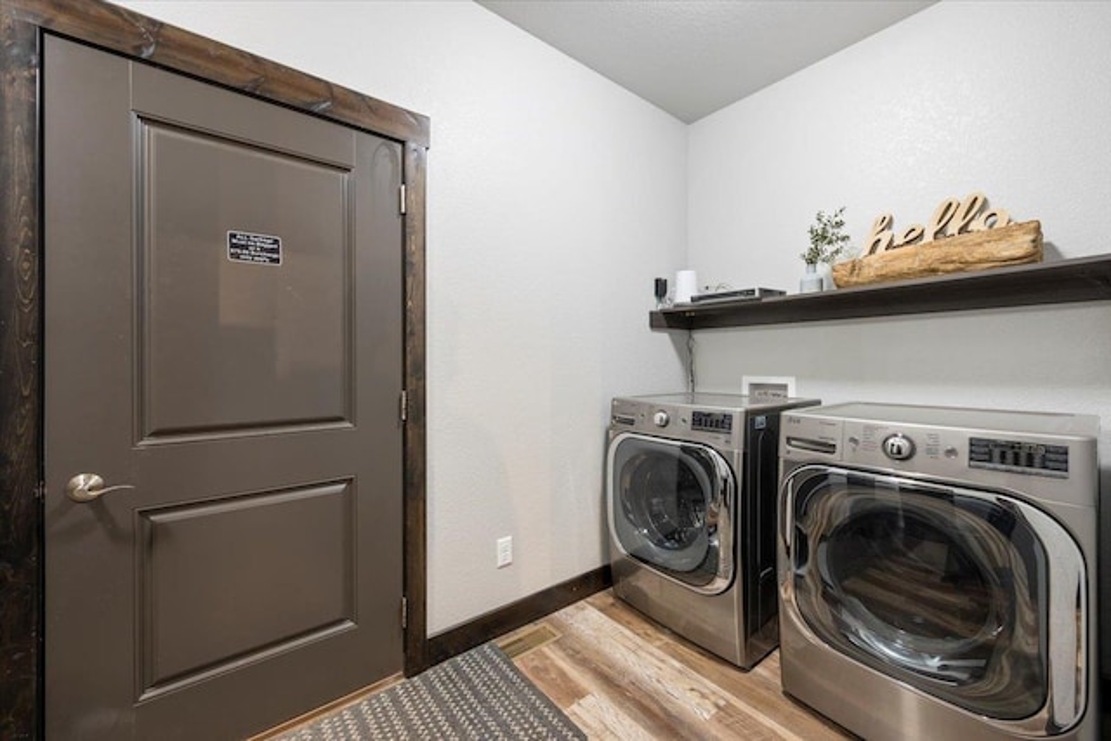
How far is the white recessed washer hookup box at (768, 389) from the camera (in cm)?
242.6
